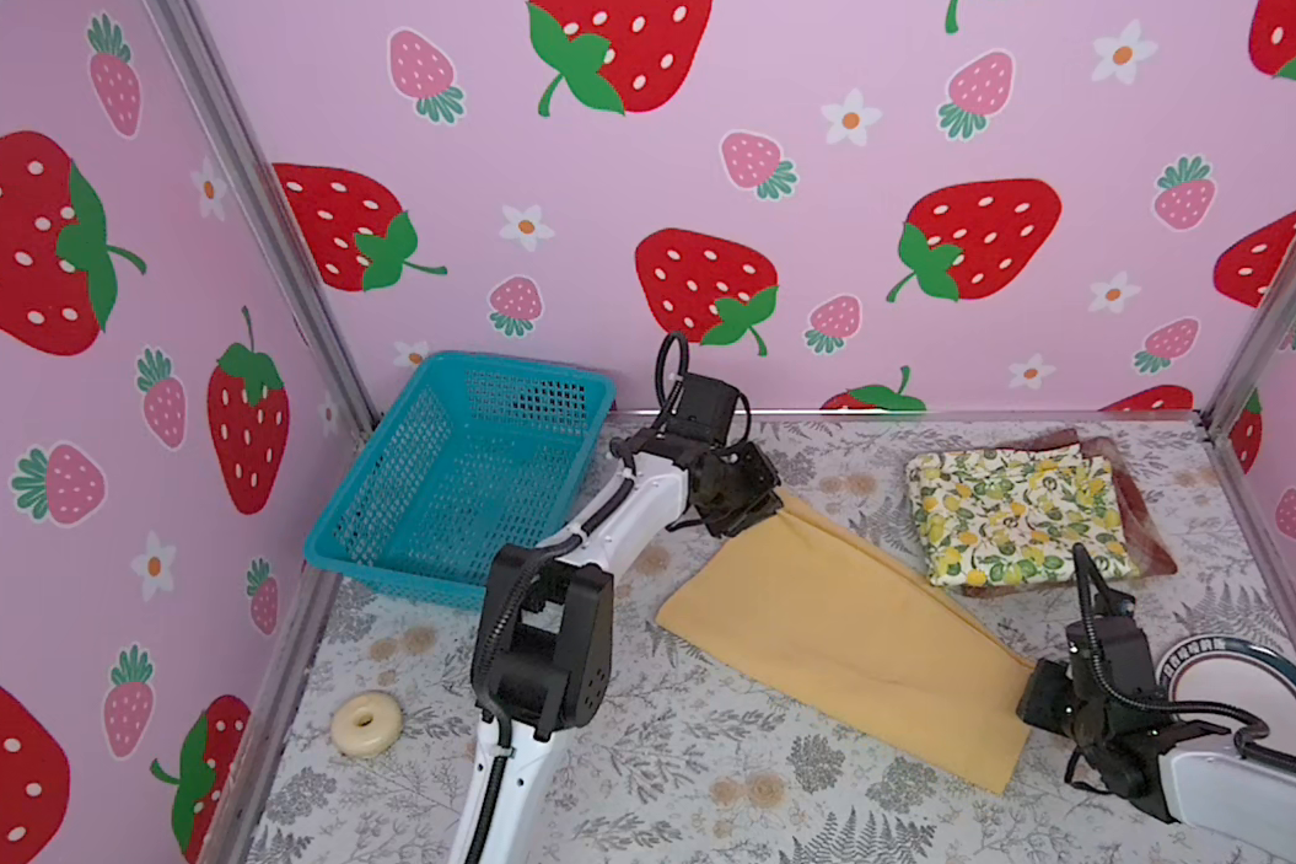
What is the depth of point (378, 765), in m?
0.925
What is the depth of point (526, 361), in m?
1.199
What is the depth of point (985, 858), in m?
0.869
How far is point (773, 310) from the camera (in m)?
1.152
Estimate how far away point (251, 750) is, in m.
0.982
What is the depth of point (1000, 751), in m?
0.931
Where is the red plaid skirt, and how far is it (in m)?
(1149, 553), 1.074 m
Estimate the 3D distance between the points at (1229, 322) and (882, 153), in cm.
53.0
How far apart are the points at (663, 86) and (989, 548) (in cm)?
61.4
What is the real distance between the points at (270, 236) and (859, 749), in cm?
86.6
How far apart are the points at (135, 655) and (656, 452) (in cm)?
50.5
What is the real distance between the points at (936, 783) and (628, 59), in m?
0.800
